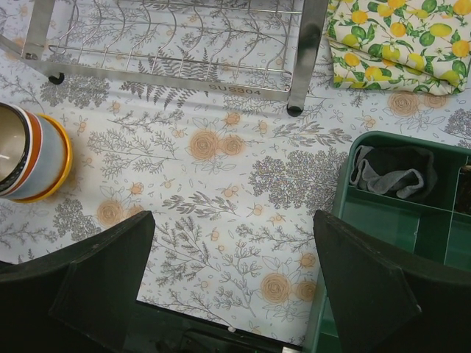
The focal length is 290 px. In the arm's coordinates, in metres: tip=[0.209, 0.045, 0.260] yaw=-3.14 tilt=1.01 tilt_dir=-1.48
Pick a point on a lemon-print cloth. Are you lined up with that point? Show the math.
Lemon-print cloth: at (391, 44)
Spot straight below the gripper: (260, 217)
Gap right in the image ≈ 0.173 m
Gap up in the image ≈ 0.222 m
Image right, in the arm's axes = (cos(yaw), sin(yaw)) = (cos(-3.14), sin(-3.14)) = (-1.000, -0.002)
Image up, in the arm's axes = (-sin(yaw), cos(yaw)) = (0.002, -1.000)
Move = gap right * image right + gap up * image up = 0.173 * (-1.000, -0.002) + 0.222 * (0.002, -1.000) = (-0.173, -0.222) m
Goal = tip + move = (0.209, 0.045) + (-0.173, -0.222) = (0.036, -0.177) m
Length of the move = sqrt((-0.173)^2 + (-0.222)^2) = 0.281 m
Lined up (within 0.02 m)? 0.281 >= 0.02, so no
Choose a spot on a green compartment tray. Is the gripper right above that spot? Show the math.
Green compartment tray: at (427, 228)
Spot straight below the gripper: (260, 217)
Gap right in the image ≈ 0.202 m
Gap up in the image ≈ -0.012 m
Image right, in the arm's axes = (cos(yaw), sin(yaw)) = (cos(-3.14), sin(-3.14)) = (-1.000, -0.002)
Image up, in the arm's axes = (-sin(yaw), cos(yaw)) = (0.002, -1.000)
Move = gap right * image right + gap up * image up = 0.202 * (-1.000, -0.002) + (-0.012) * (0.002, -1.000) = (-0.202, 0.012) m
Goal = tip + move = (0.209, 0.045) + (-0.202, 0.012) = (0.007, 0.057) m
Length of the move = sqrt((-0.202)^2 + 0.012^2) = 0.202 m
Lined up (within 0.02 m)? 0.202 >= 0.02, so no
